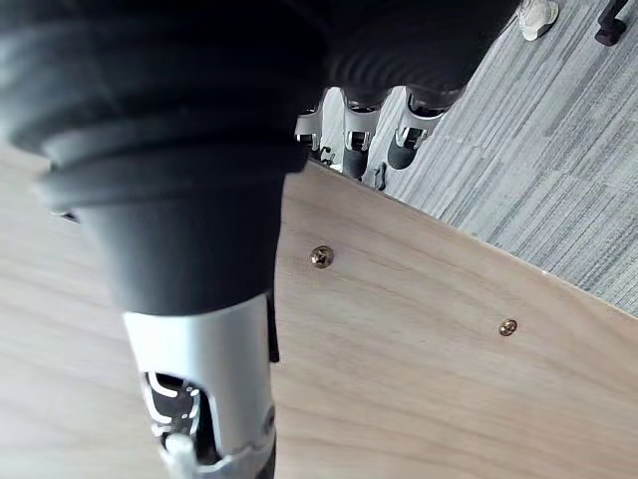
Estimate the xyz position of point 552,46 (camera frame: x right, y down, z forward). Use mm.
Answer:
(785, -666, 945)

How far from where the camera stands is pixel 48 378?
135 millimetres

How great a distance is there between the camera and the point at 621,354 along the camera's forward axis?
194 mm

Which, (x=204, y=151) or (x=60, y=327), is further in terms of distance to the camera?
(x=60, y=327)

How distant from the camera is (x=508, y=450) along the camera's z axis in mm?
202

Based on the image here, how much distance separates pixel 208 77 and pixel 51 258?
123 mm

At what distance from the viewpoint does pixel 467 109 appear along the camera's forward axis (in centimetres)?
125.7

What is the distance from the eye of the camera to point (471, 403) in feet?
0.601

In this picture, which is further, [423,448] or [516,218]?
[516,218]

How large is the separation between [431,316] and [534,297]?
0.064 meters

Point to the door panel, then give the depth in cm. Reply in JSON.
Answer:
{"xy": [449, 340], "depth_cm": 16.7}

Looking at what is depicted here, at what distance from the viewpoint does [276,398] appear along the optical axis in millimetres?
155

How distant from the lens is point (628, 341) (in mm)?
192

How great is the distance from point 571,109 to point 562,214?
322 mm

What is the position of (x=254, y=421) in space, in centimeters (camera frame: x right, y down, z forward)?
(-1.3, 3.8, 6.7)

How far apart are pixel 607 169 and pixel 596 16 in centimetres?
50.5

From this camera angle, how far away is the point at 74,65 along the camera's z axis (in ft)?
0.134

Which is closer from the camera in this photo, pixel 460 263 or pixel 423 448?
pixel 460 263
